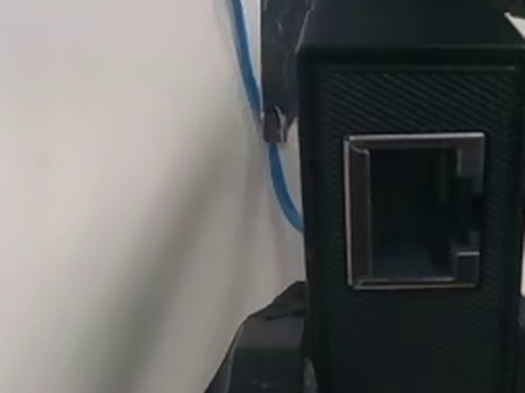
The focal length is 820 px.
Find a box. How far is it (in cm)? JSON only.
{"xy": [416, 346], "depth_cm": 7.8}
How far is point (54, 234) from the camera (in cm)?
27.2
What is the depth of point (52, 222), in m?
0.276
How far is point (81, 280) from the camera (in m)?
0.260
